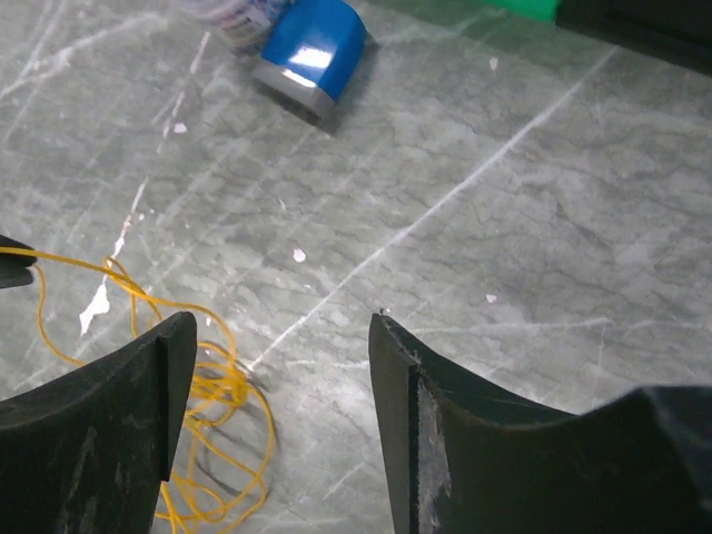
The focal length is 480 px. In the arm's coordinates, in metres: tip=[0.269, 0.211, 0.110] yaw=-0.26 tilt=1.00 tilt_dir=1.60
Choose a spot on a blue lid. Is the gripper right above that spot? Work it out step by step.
Blue lid: at (319, 36)
Going straight down, the gripper lands at: (373, 314)
Error right in the picture ≈ -0.016 m
Error up in the picture ≈ 0.135 m
Picture right, in the arm's axes = (cos(yaw), sin(yaw)) = (cos(-0.26), sin(-0.26)) = (0.966, -0.257)
Picture up, in the arm's axes = (-sin(yaw), cos(yaw)) = (0.257, 0.966)
Move = error right · picture right + error up · picture up = -0.016 · (0.966, -0.257) + 0.135 · (0.257, 0.966) = (0.019, 0.135) m
New position = tip + move = (0.269, 0.211) + (0.019, 0.135) = (0.288, 0.346) m
Length of the move = √(0.019² + 0.135²) = 0.136 m
Lined up (within 0.02 m)? 0.136 ≥ 0.02, so no
